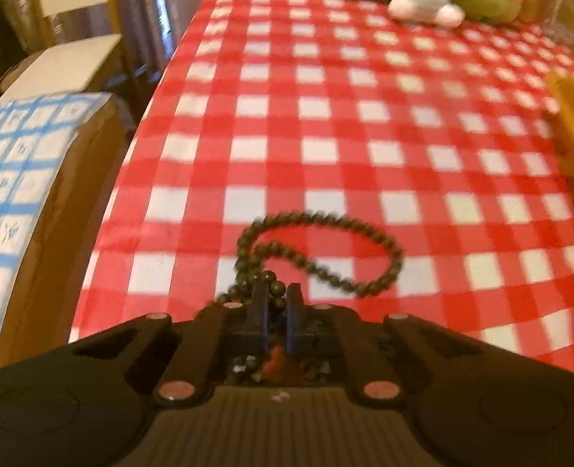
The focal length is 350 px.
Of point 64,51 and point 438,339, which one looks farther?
point 64,51

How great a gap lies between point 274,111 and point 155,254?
0.519ft

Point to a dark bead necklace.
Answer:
[327, 246]

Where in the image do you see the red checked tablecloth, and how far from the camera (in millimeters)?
(313, 105), 292 millimeters

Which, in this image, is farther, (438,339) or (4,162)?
(4,162)

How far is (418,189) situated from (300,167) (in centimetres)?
9.0

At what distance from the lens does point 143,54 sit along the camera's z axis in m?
1.420

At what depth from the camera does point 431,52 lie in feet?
1.207

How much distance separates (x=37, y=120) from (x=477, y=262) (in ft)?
3.055

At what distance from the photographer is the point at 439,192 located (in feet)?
0.808

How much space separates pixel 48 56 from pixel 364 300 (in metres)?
1.424

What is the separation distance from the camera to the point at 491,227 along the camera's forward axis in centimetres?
23.1

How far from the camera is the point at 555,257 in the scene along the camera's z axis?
0.217 metres

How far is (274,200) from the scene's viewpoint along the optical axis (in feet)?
0.769

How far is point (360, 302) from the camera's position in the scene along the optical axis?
0.198m

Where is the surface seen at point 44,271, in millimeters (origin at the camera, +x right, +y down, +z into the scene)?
(-470, 85, 561)

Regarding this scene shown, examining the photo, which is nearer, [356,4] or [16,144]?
[356,4]

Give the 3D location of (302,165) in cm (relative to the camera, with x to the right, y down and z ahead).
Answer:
(1.2, -4.9, 25.3)

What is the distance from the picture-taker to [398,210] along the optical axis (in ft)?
0.770
